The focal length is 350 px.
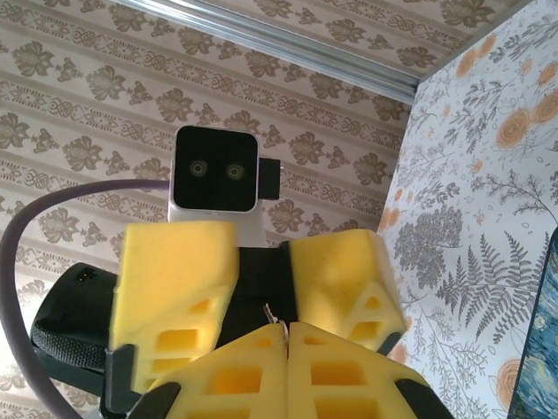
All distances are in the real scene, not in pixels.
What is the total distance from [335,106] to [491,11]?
0.988 ft

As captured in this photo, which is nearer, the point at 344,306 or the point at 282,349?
the point at 282,349

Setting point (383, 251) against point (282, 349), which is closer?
point (282, 349)

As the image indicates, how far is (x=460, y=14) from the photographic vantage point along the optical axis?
48.5 cm

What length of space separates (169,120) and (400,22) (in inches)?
17.47

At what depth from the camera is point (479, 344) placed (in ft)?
0.99

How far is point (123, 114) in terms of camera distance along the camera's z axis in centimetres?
66.3

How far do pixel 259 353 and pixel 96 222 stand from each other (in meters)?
0.67

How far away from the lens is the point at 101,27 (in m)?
0.66

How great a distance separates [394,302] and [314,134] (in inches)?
24.62

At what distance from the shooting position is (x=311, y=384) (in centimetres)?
6.3

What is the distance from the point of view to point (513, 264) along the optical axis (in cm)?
29.3

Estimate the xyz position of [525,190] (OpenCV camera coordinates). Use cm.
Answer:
(22.0, -1.7, 30.2)

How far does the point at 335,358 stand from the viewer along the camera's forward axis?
7.2 cm

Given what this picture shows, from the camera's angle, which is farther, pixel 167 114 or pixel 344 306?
pixel 167 114

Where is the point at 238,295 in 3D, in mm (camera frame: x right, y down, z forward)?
(-18, 38, 155)

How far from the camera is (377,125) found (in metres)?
0.71

